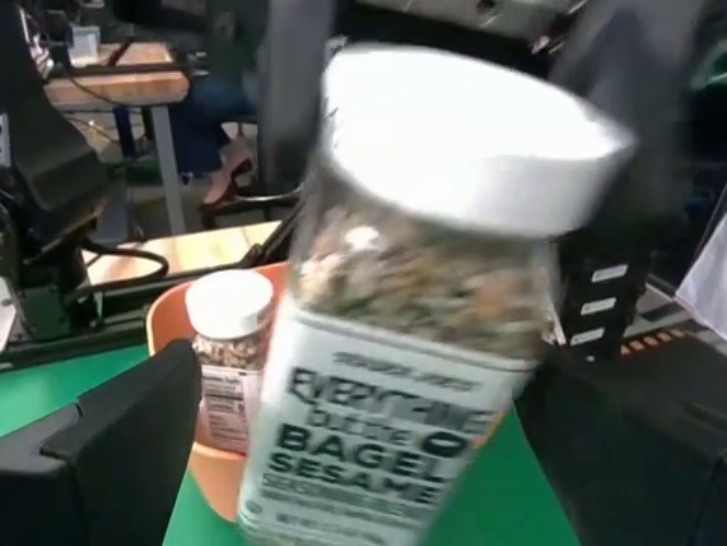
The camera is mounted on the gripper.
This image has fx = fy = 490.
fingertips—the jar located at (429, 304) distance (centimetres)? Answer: Looks like 3.3 centimetres.
